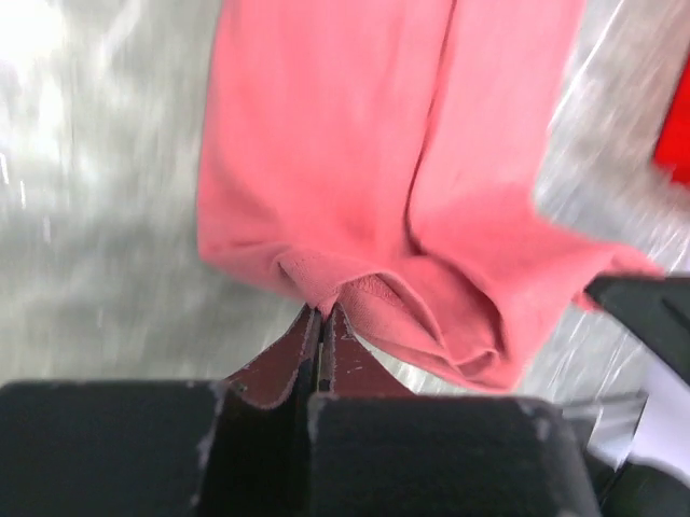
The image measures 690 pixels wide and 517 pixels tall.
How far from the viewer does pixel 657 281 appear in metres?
0.22

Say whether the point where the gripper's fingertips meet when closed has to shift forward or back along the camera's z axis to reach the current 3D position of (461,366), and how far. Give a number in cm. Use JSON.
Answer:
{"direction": "forward", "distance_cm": 5.0}

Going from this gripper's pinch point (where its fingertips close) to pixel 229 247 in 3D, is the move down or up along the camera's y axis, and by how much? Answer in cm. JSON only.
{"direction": "up", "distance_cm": 2.4}

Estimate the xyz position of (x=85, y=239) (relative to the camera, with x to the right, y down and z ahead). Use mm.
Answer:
(-111, -9, 180)

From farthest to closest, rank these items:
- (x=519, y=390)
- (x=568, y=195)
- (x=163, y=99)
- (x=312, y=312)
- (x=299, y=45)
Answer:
(x=519, y=390) → (x=568, y=195) → (x=299, y=45) → (x=163, y=99) → (x=312, y=312)

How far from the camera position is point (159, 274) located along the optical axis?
200mm

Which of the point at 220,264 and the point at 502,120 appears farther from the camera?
the point at 502,120

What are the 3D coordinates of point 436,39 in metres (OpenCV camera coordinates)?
(0.055, -0.132, 0.249)

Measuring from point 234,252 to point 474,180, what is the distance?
18.4 centimetres

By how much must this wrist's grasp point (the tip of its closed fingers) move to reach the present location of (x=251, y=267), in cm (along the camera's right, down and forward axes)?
(-3.4, -1.5, 3.5)

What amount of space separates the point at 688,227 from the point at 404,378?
0.51 metres

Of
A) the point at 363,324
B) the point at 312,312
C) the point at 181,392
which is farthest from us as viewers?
the point at 363,324

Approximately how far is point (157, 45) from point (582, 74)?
33.3cm

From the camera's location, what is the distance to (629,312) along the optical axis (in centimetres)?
22.2

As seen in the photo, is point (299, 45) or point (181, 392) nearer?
point (181, 392)

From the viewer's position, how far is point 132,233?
0.620 ft

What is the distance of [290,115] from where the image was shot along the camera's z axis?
0.682 feet

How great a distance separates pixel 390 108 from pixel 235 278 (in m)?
0.13

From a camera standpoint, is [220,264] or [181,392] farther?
[220,264]

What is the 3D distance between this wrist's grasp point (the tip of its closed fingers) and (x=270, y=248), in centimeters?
4.7

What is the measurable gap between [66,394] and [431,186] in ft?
0.85

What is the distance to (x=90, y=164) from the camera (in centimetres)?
17.4

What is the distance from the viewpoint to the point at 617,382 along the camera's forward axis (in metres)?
0.56

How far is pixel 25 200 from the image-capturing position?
6.48 inches

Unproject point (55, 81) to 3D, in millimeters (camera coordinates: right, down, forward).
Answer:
(-111, -69, 161)

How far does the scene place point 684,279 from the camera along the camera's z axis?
8.52 inches

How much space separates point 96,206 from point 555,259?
224 millimetres
